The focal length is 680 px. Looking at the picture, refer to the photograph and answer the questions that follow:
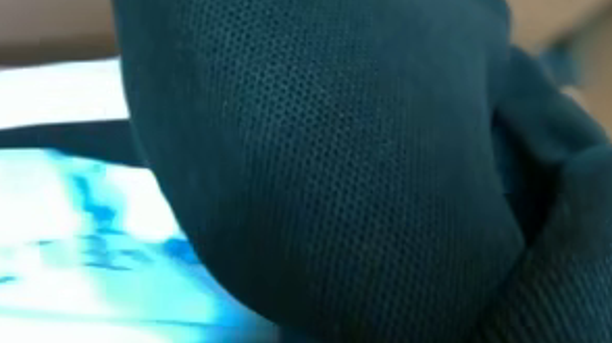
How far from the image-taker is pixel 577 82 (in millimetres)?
545

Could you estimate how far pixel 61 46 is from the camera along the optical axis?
1.413 feet

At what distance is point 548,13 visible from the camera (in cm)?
48.0

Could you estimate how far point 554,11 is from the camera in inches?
18.83

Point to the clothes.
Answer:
[336, 144]

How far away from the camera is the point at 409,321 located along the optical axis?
0.272ft

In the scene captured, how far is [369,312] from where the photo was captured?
0.084 meters
